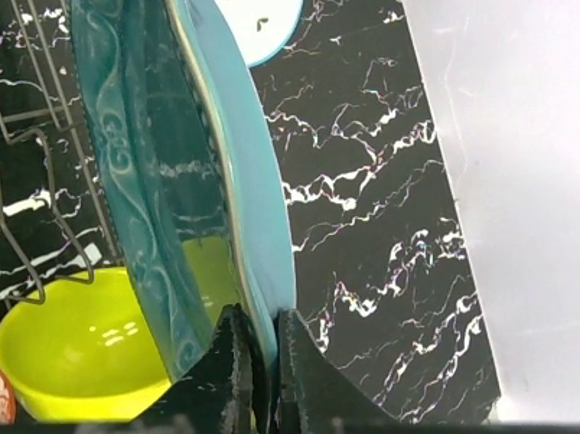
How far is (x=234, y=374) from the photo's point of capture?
0.10m

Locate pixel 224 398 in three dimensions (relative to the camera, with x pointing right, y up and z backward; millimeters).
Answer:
(-10, -28, -84)

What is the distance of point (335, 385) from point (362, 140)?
0.50 metres

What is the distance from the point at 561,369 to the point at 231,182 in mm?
700

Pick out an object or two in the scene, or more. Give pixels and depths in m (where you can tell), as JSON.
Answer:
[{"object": "yellow-green bowl", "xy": [82, 353], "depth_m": 0.313}, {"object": "teal plate", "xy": [155, 134]}]

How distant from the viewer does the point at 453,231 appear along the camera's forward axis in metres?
0.69

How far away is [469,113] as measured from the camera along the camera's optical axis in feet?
2.11

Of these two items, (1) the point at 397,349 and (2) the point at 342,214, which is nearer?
(2) the point at 342,214

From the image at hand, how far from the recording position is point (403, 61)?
636mm

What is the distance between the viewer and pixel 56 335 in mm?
306

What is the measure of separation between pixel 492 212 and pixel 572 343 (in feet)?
0.60

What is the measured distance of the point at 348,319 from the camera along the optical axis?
1.802 ft

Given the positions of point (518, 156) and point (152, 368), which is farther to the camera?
point (518, 156)

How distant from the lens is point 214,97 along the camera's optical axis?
0.393ft

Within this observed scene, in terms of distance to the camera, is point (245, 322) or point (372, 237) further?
point (372, 237)

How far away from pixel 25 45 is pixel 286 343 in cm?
31.8

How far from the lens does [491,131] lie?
635mm

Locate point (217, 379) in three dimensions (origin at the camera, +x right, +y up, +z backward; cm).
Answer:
(-1.2, -2.7, -9.2)
